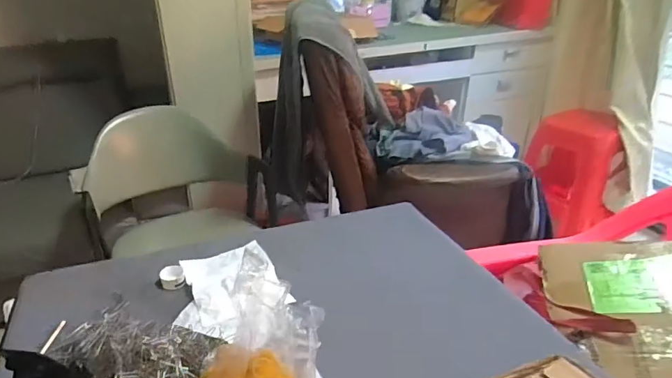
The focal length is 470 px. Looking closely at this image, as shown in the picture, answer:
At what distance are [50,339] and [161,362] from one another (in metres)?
0.205

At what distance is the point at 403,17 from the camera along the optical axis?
249.4 centimetres

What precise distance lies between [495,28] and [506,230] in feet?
4.516

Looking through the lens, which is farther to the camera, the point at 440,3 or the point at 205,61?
the point at 440,3

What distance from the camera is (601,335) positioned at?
85.2 cm

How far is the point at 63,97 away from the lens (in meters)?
1.940

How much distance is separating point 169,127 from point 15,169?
969 mm

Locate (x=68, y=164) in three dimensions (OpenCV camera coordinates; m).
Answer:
(-1.186, -0.110, 1.944)

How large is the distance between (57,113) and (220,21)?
2.982ft

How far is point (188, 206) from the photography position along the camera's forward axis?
5.564 ft

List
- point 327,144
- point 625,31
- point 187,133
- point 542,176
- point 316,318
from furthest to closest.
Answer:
point 542,176, point 625,31, point 187,133, point 327,144, point 316,318

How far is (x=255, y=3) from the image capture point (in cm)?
202.5

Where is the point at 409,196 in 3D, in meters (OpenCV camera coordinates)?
(0.195, 0.024, 1.339)

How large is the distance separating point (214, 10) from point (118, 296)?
119.0 centimetres

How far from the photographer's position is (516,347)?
65.7 cm

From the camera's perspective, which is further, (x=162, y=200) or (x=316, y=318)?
(x=162, y=200)

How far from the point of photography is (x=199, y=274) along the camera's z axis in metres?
0.692

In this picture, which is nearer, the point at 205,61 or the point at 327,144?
the point at 327,144

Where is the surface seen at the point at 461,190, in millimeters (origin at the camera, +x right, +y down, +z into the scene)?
(332, 10, 1334)

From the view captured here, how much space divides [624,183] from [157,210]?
1.857 metres

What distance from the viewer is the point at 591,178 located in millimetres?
2161

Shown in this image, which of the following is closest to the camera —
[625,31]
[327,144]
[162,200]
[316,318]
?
[316,318]

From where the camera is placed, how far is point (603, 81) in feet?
7.581
